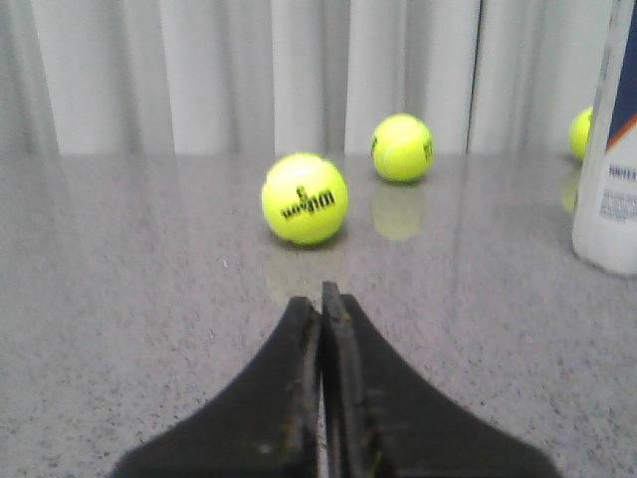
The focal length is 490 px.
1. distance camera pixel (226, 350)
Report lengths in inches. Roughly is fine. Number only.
11
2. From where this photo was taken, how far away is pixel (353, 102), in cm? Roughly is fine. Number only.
63
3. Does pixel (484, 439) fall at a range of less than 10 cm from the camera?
Yes
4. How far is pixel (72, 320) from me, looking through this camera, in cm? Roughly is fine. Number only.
31
